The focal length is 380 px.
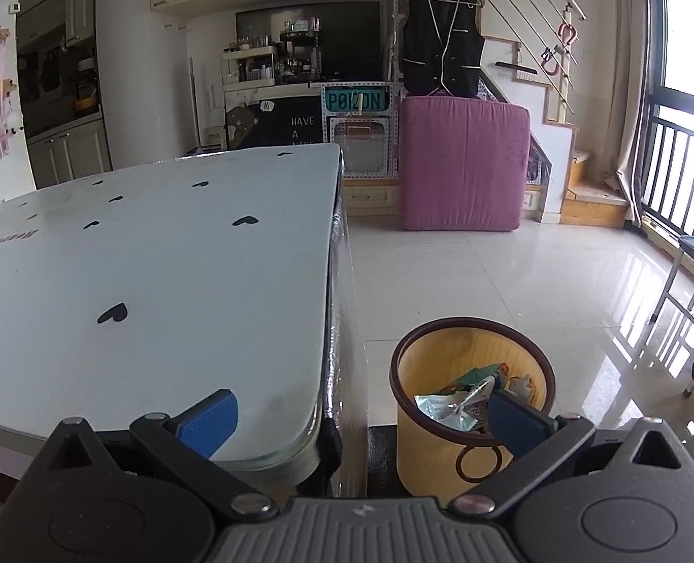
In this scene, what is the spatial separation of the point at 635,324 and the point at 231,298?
5.874 feet

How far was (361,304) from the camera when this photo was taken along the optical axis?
5.152ft

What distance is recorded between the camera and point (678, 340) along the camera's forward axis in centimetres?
122.9

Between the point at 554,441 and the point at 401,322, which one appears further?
the point at 401,322

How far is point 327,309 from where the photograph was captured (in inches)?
9.43

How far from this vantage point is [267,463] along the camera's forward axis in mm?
144

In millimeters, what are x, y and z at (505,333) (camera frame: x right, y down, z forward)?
(263, 85, 585)

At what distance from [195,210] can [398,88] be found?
1.867 m

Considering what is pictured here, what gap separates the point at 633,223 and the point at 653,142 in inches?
26.89

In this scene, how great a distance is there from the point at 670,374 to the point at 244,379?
1.647m

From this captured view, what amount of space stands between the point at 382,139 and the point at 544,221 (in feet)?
4.015

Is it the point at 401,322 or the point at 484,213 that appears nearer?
the point at 401,322

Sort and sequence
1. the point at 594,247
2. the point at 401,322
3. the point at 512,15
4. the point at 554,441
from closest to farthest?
the point at 554,441
the point at 401,322
the point at 512,15
the point at 594,247

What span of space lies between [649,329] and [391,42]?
2003 millimetres

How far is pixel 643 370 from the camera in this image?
3.660ft

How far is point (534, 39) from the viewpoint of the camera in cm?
170.5

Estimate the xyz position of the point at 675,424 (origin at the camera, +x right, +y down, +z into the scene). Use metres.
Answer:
(1.151, 0.484, 0.872)

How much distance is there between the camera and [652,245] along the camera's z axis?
6.751 feet

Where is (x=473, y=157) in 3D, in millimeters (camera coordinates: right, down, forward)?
(685, -690, 1919)

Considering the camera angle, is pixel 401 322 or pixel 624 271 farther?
pixel 624 271

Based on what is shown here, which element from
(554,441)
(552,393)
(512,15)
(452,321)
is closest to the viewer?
(554,441)

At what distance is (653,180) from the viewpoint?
2.081m

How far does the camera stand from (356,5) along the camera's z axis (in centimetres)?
203.1
